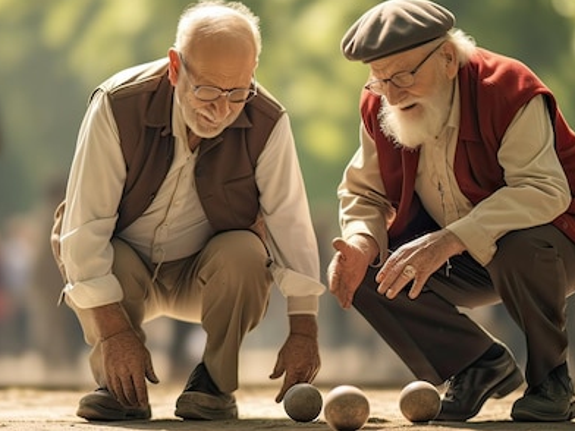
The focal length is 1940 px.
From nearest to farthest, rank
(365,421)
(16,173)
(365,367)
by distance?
(365,421)
(365,367)
(16,173)

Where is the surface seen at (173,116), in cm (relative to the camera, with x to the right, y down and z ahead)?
(-42, -37, 722)

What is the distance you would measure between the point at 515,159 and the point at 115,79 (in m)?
1.52

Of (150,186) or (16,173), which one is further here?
(16,173)

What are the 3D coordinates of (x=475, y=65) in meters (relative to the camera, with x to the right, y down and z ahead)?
(0.70, -0.56, 7.20)

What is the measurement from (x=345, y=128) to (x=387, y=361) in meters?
4.54

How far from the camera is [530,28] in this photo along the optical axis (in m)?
22.3

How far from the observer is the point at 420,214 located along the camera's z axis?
7474 mm

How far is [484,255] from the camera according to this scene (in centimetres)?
701

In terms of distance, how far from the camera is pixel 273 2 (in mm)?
21949

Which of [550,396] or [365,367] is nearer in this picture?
[550,396]

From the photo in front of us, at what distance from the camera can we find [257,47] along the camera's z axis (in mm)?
7089

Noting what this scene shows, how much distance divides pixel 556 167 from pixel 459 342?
0.80 metres

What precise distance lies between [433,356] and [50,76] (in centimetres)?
3387

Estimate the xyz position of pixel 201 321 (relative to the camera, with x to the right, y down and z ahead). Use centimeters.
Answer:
(-33, 41, 743)

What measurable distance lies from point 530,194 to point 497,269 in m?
0.30

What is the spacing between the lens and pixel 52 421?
7307 mm

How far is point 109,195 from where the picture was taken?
23.7 ft

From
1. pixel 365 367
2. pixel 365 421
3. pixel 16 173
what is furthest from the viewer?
pixel 16 173

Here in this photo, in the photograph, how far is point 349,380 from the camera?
10.8m

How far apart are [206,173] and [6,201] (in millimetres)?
34631

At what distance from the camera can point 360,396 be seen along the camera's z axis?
661cm

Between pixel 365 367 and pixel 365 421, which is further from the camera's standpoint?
pixel 365 367
